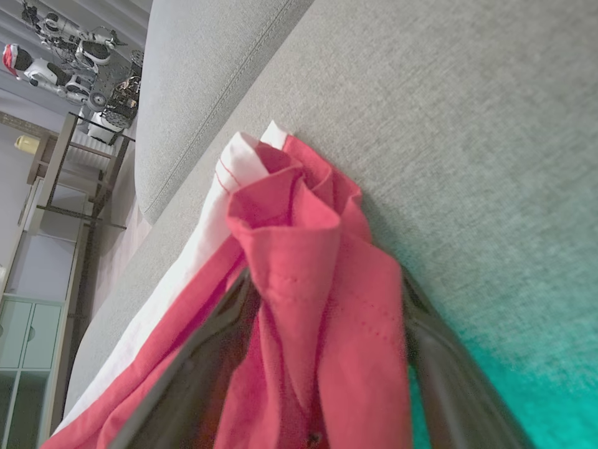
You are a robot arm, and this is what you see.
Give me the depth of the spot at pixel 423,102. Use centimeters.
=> Approximately 10.5cm.
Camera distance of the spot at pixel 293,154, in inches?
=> Approximately 5.3in.
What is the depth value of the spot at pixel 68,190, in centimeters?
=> Approximately 259.2cm.
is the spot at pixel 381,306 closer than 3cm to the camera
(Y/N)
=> N.
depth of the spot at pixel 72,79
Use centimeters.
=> Approximately 297.8cm.
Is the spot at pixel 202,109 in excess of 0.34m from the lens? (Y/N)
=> Y.
